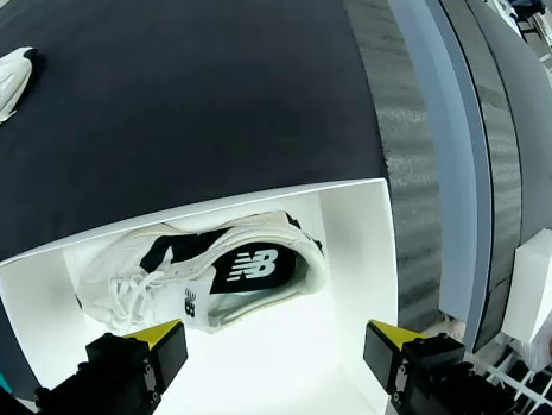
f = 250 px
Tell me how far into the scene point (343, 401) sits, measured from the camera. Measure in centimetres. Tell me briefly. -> 26.7 cm or so.
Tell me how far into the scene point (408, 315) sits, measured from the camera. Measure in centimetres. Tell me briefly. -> 38.3 cm or so.
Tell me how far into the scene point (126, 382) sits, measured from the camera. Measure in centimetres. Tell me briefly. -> 5.2 cm or so.
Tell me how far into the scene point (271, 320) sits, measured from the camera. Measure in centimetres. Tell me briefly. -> 31.8 cm or so.
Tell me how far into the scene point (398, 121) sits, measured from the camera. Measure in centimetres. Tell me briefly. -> 35.9 cm or so.
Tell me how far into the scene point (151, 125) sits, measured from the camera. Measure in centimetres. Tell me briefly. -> 27.7 cm or so.
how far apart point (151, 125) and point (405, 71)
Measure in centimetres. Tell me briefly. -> Around 42.2 cm.
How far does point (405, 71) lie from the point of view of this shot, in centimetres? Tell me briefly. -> Depth: 36.4 cm.
